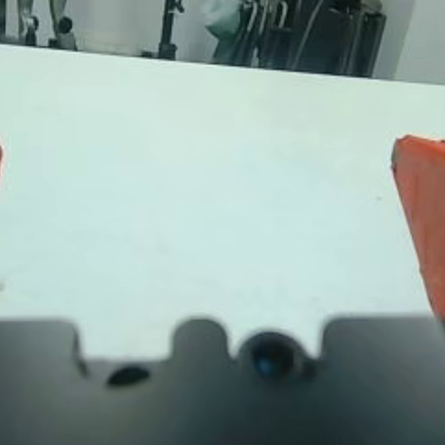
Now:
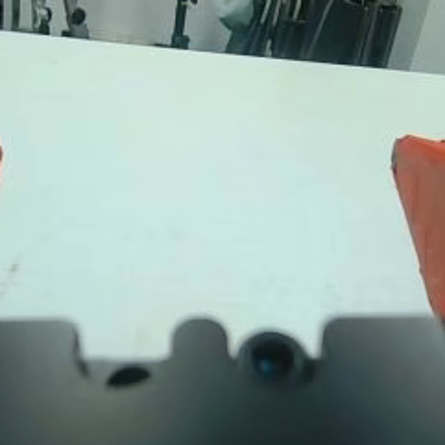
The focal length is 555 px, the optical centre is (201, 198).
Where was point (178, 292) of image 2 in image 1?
[170, 304]
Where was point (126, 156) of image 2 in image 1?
[116, 166]
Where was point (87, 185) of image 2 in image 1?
[78, 196]
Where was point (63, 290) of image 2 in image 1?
[56, 303]
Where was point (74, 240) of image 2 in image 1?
[66, 253]
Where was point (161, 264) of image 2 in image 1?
[153, 276]
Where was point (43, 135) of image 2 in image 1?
[32, 146]
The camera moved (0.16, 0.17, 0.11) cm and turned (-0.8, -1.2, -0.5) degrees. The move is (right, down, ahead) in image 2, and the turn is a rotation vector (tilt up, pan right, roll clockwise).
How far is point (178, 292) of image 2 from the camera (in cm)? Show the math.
Match in image 1: (170, 304)
Lens distortion: small
Corrected for the turn = (170, 304) rotated by (0.8, 1.2, 0.5) degrees = (181, 296)
Parallax in y = 296 − 292 = 4 px, too small to triangulate
Estimated depth ≈ 22.8 cm
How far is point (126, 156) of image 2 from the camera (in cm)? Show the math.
Match in image 1: (116, 166)
Lens distortion: small
Corrected for the turn = (116, 166) rotated by (0.8, 1.2, 0.5) degrees = (128, 158)
Parallax in x = 128 − 126 = 2 px, too small to triangulate
Estimated depth ≈ 36.1 cm
